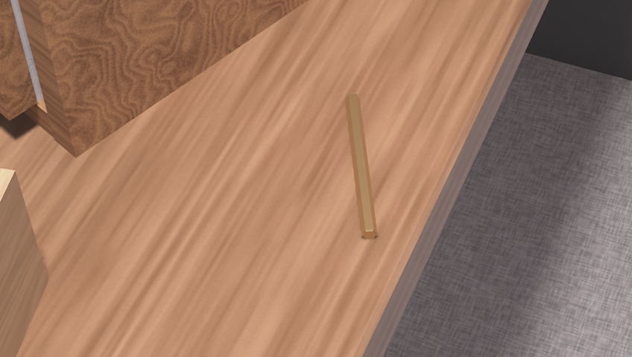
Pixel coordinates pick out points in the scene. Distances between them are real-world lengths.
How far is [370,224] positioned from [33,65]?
0.127 meters

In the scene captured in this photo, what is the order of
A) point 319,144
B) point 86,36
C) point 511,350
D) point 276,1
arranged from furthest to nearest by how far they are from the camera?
1. point 511,350
2. point 276,1
3. point 319,144
4. point 86,36

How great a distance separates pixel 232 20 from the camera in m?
0.485

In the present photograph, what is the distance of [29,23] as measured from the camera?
0.423 meters

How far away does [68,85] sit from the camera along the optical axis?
0.439 m

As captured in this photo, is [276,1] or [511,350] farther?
[511,350]

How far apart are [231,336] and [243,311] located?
10mm

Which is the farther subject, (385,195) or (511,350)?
(511,350)

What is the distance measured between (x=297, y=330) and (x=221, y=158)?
0.252 ft

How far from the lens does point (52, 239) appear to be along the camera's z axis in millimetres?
439

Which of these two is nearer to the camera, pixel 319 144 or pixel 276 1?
pixel 319 144

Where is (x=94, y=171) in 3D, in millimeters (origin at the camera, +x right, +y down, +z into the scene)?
(-76, -2, 458)

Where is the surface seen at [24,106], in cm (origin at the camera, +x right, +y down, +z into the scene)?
(-10.0, -2.5, 45.7)

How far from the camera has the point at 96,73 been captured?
0.446 m

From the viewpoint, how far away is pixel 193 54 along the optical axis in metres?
0.479

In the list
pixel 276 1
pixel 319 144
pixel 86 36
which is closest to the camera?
pixel 86 36

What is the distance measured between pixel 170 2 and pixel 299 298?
0.113 m

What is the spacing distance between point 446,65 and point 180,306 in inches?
5.49

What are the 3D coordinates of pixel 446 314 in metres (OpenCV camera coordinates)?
(0.124, 0.129, 1.259)

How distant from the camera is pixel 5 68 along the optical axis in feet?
1.443

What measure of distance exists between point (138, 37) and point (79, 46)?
0.026 meters

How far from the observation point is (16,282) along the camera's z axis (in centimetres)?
40.1

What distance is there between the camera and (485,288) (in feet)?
4.190
